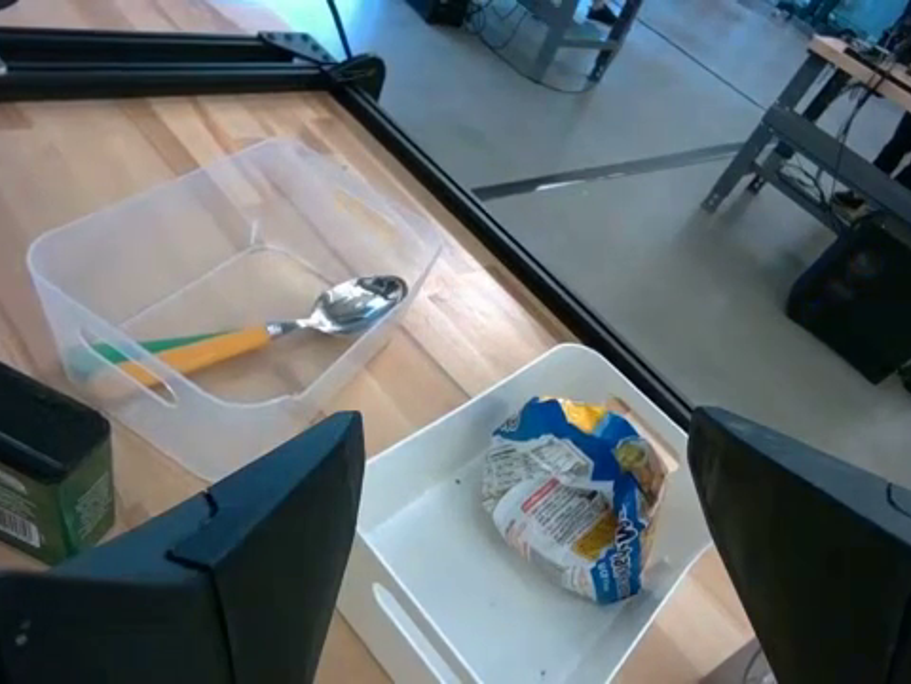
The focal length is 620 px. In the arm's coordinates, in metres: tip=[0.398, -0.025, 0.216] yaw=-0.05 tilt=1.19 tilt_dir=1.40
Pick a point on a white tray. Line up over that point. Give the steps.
White tray: pixel (458, 616)
Where the gripper would land: below the picture
Gap right in the picture ≈ 0.050 m
Gap up in the picture ≈ 0.069 m
Picture right, in the arm's axes = (cos(yaw), sin(yaw)) = (cos(-0.05), sin(-0.05)) = (0.999, -0.050)
Picture up, in the arm's axes = (-sin(yaw), cos(yaw)) = (0.050, 0.999)
Move = gap right × picture right + gap up × picture up = 0.050 × (0.999, -0.050) + 0.069 × (0.050, 0.999) = (0.053, 0.066) m
Target = tip + move = (0.398, -0.025) + (0.053, 0.066) = (0.451, 0.041) m
Distance to move = √(0.053² + 0.066²) = 0.085 m
Lined up already (within 0.02 m)? 0.085 ≥ 0.02, so no
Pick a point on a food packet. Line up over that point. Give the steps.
Food packet: pixel (576, 472)
Where the gripper would land: below the picture
Gap right in the picture ≈ 0.084 m
Gap up in the picture ≈ 0.112 m
Picture right, in the arm's axes = (cos(yaw), sin(yaw)) = (cos(-0.05), sin(-0.05)) = (0.999, -0.050)
Picture up, in the arm's axes = (-sin(yaw), cos(yaw)) = (0.050, 0.999)
Move = gap right × picture right + gap up × picture up = 0.084 × (0.999, -0.050) + 0.112 × (0.050, 0.999) = (0.090, 0.108) m
Target = tip + move = (0.398, -0.025) + (0.090, 0.108) = (0.488, 0.083) m
Distance to move = √(0.090² + 0.108²) = 0.141 m
Lined up already (within 0.02 m)? 0.141 ≥ 0.02, so no
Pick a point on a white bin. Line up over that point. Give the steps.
White bin: pixel (213, 255)
Where the gripper would land: below the picture
Gap right in the picture ≈ -0.139 m
Gap up in the picture ≈ 0.276 m
Picture right, in the arm's axes = (cos(yaw), sin(yaw)) = (cos(-0.05), sin(-0.05)) = (0.999, -0.050)
Picture up, in the arm's axes = (-sin(yaw), cos(yaw)) = (0.050, 0.999)
Move = gap right × picture right + gap up × picture up = -0.139 × (0.999, -0.050) + 0.276 × (0.050, 0.999) = (-0.125, 0.283) m
Target = tip + move = (0.398, -0.025) + (-0.125, 0.283) = (0.273, 0.258) m
Distance to move = √((-0.125)² + 0.283²) = 0.309 m
Lined up already (within 0.02 m)? 0.309 ≥ 0.02, so no
